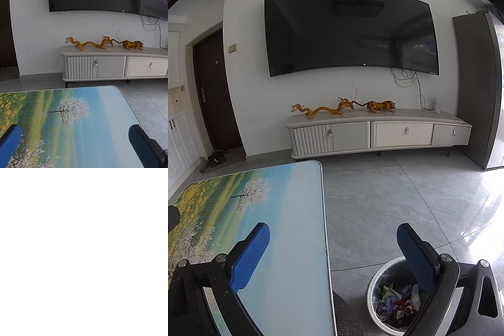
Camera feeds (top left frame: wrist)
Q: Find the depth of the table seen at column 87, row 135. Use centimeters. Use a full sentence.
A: The distance from the camera to the table seen at column 87, row 135 is 30.5 centimeters.
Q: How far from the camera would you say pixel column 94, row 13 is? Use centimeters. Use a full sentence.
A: The camera is separated from pixel column 94, row 13 by 125.3 centimeters.
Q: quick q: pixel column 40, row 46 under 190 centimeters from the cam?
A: yes
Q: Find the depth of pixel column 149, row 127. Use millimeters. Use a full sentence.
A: Looking through the camera, pixel column 149, row 127 is about 885 millimeters away.
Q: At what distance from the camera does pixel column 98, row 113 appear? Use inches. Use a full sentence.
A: From the viewpoint of this photo, pixel column 98, row 113 is 14.7 inches away.
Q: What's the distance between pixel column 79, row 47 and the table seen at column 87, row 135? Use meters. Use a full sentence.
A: Measured point to point, pixel column 79, row 47 and the table seen at column 87, row 135 are 1.096 meters apart.
